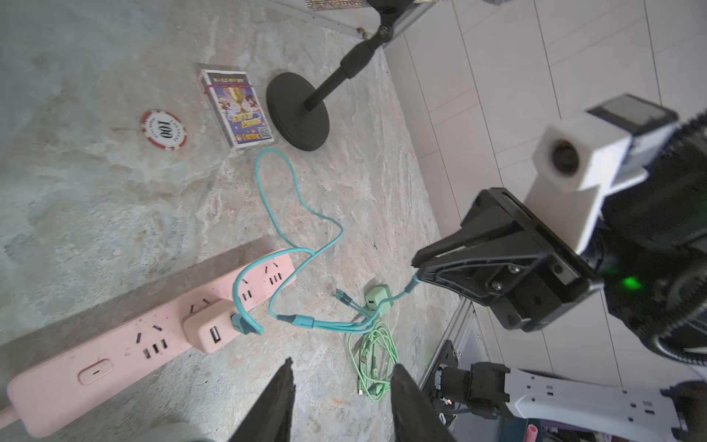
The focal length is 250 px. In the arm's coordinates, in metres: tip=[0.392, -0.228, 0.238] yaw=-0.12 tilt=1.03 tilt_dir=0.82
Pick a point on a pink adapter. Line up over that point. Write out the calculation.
Pink adapter: at (210, 330)
Where the gripper would land: (213, 342)
Error right in the picture: about -0.004 m
Error up in the picture: about 0.009 m
Picture right, in the arm's axes = (cos(yaw), sin(yaw)) = (cos(-0.12), sin(-0.12)) = (0.993, -0.120)
Picture up, in the arm's axes = (-sin(yaw), cos(yaw)) = (0.120, 0.993)
Move = error right * picture right + error up * picture up = -0.004 * (0.993, -0.120) + 0.009 * (0.120, 0.993) = (-0.003, 0.009) m
New position = tip + move = (0.392, -0.228) + (-0.003, 0.009) = (0.389, -0.219) m
Length of the move = sqrt((-0.003)^2 + 0.009^2) = 0.009 m
Lined up already (within 0.02 m)? 0.009 < 0.02, so yes
